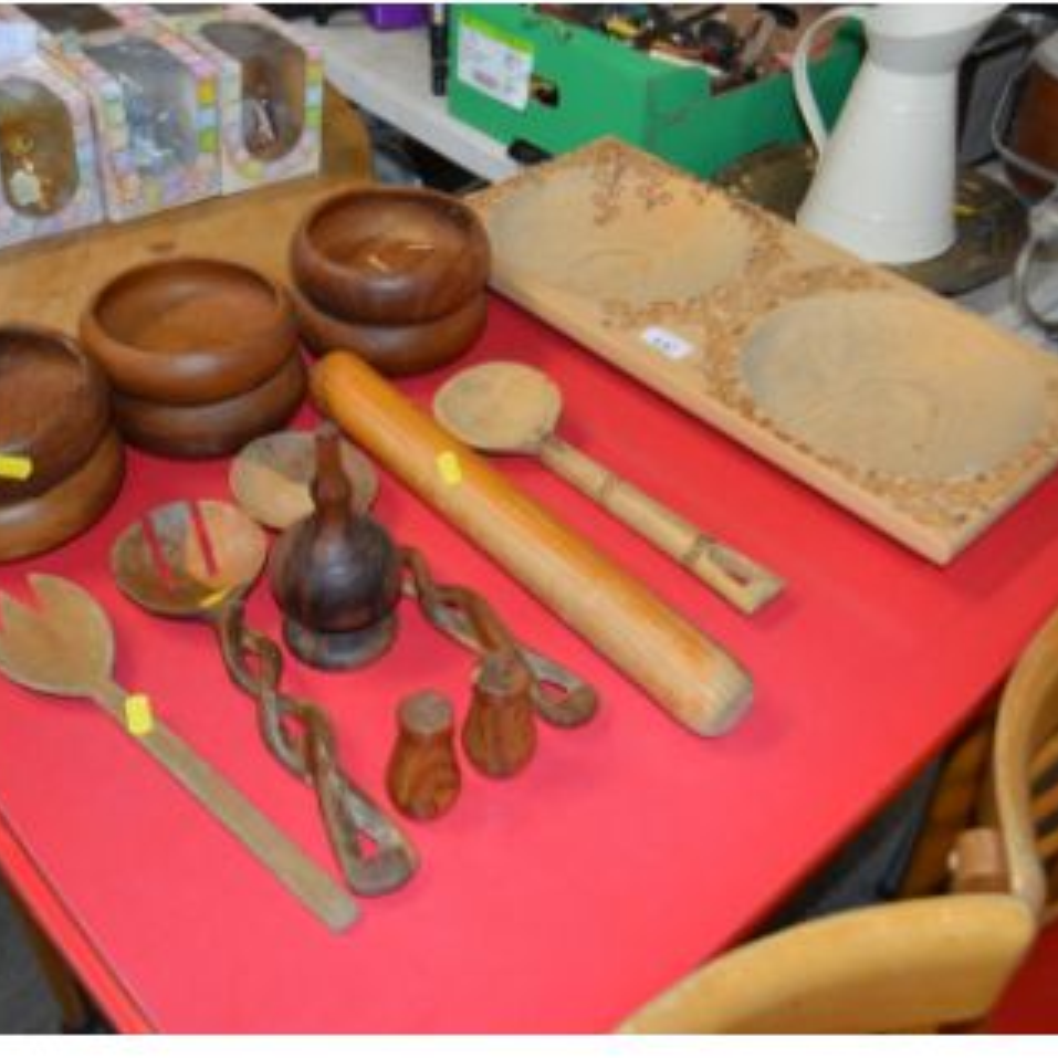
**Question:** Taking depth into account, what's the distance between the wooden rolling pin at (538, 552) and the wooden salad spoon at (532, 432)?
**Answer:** ~0.137 meters.

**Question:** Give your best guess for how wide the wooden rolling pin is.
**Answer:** ~0.044 meters.

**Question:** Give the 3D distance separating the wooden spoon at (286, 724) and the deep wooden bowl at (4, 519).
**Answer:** ~0.219 meters.

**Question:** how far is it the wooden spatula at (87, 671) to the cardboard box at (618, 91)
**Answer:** ~0.803 meters.

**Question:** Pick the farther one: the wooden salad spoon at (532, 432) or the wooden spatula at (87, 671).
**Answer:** The wooden salad spoon.

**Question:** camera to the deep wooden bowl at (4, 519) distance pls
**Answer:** ~1.090 meters.

